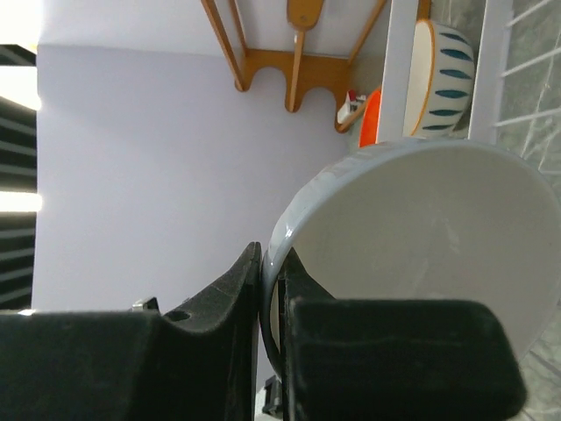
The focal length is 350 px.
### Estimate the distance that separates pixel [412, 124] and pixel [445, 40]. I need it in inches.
3.4 inches

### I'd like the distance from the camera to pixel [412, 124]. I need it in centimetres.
34.2 centimetres

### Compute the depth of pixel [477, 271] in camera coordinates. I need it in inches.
6.2 inches

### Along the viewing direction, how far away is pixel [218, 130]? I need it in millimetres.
939 millimetres

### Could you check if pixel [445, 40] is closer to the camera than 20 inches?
Yes

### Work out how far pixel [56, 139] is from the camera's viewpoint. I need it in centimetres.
95.9 centimetres

